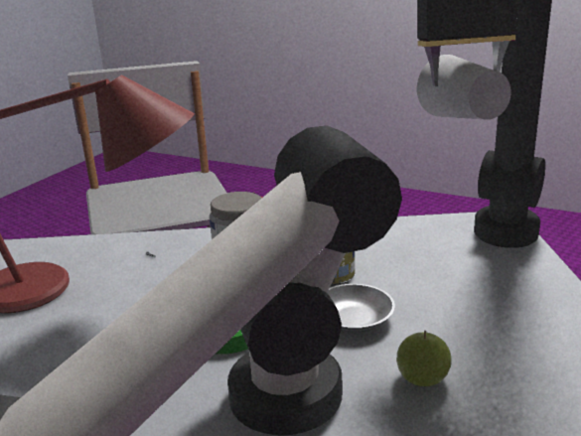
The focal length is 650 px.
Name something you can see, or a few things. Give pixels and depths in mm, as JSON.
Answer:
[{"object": "bowl", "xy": [362, 306], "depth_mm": 906}, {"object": "cup", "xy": [463, 90], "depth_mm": 708}]

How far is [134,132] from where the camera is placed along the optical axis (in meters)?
0.815

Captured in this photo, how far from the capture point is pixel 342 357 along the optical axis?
81.0cm

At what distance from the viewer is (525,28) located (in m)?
0.920

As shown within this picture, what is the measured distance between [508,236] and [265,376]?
1.752ft

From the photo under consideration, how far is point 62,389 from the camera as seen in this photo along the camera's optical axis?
1.534 feet

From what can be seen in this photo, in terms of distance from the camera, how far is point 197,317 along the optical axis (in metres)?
0.517

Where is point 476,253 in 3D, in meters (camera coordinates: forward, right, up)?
(1.040, 0.302, -0.058)

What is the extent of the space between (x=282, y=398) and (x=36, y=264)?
53.2cm

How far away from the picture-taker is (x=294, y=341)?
652 mm

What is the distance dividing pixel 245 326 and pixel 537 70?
0.605m

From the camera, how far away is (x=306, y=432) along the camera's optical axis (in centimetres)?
69.4

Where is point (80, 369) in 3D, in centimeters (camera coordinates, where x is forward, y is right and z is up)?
(47.9, -15.2, -11.1)

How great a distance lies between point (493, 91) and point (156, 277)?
58.0 centimetres

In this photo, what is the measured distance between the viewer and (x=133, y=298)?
0.963m
